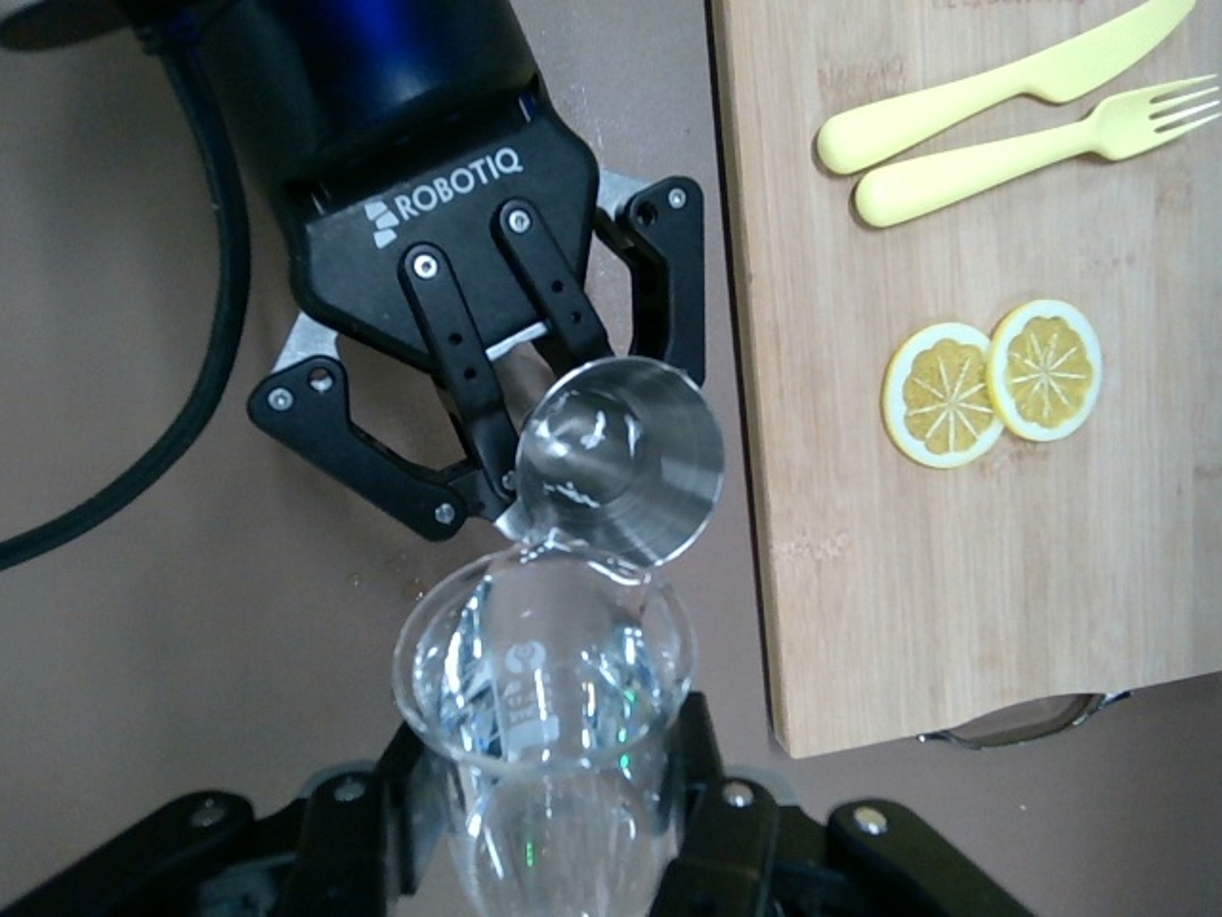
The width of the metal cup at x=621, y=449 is 4.4 cm.
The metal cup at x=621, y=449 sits 16.7 cm from the camera.
